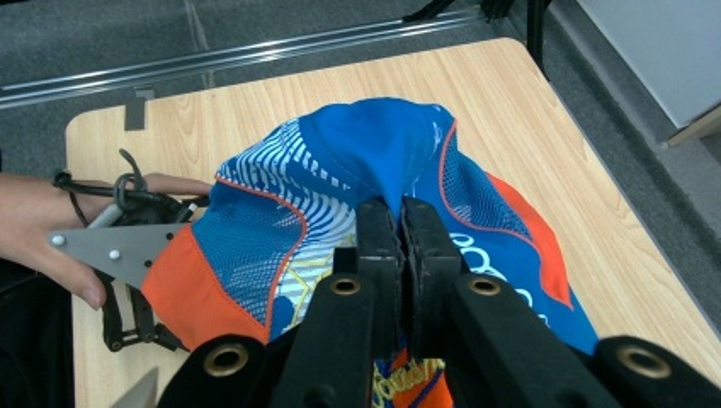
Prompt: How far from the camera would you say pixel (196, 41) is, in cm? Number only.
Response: 127.5

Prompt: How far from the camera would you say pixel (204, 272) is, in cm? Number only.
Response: 13.6

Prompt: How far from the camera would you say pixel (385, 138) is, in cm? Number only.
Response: 11.9

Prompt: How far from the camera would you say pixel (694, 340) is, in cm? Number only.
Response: 37.9

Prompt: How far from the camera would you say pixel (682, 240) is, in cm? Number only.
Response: 112.2

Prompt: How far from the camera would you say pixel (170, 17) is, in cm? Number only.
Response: 130.6

